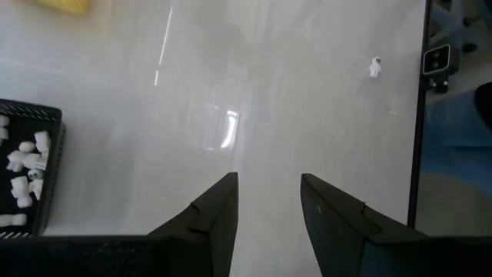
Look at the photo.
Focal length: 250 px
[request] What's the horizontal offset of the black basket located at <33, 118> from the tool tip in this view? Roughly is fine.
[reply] My estimate is 260 millimeters left.
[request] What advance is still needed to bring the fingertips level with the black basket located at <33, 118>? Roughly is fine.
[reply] 180 millimeters along the approach axis.
